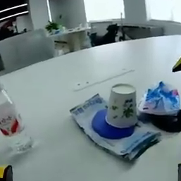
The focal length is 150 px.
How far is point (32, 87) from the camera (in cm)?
61.0
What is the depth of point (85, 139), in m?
0.33
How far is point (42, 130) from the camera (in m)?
0.37
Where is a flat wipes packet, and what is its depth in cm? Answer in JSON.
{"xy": [127, 145], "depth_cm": 27.8}
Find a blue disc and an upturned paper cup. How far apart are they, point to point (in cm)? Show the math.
Blue disc: at (103, 129), depth ≈ 33.1 cm
Upturned paper cup: at (122, 106), depth ≈ 29.8 cm
Difference across the image ≈ 6.2 cm
Depth difference = 33.1 − 29.8 = 3.3 cm
Total distance = √(difference across the image² + depth difference²) = √(6.2² + 3.3²) = 7.0 cm
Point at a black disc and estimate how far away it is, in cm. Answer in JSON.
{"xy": [171, 122], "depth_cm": 31.5}
